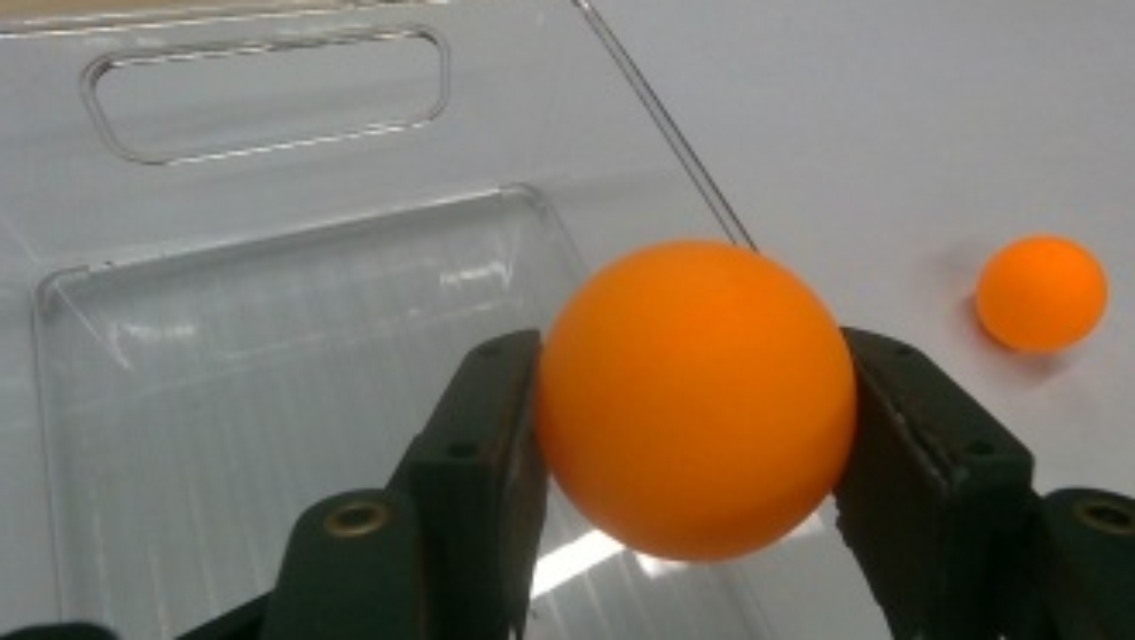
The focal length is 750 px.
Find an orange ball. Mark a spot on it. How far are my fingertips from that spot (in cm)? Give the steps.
Where the fingertips would meet: pixel (679, 393), depth ≈ 11.4 cm
Orange ball: pixel (693, 397), depth ≈ 7.2 cm
Forward = object depth − fingertip depth = 7.2 − 11.4 = -4.2 cm
Right of the fingertips ≈ -0.2 cm
Down from the fingertips ≈ -0.2 cm
Straight-line distance = √(forward² + right² + down²) = √((-4.2)² + (-0.2)² + (-0.2)²) = 4.2 cm
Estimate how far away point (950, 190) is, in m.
0.310
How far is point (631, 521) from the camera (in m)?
0.077
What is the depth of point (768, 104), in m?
0.316
